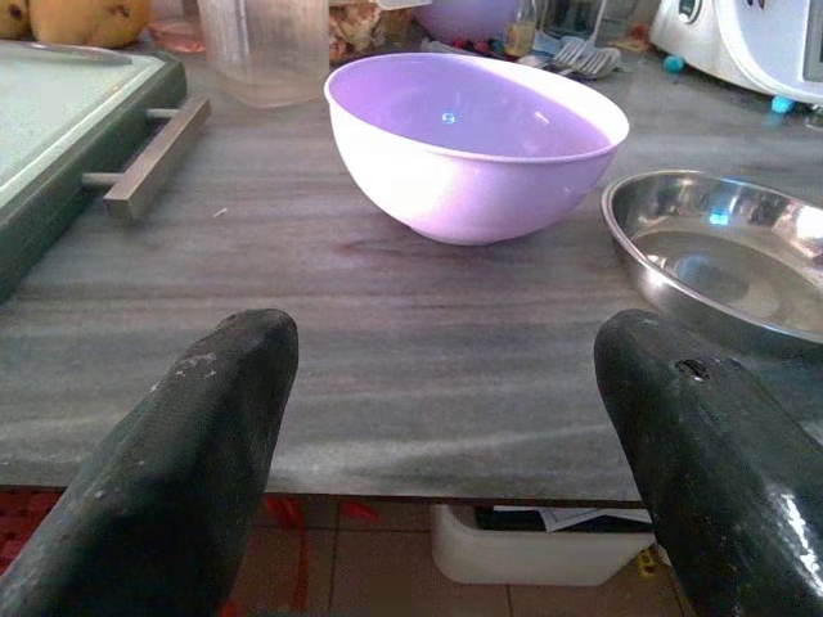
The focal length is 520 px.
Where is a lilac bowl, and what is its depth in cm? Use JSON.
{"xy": [527, 161], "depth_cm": 18.8}
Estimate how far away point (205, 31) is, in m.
0.36
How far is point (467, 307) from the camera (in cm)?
21.8
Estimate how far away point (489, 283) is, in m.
0.23
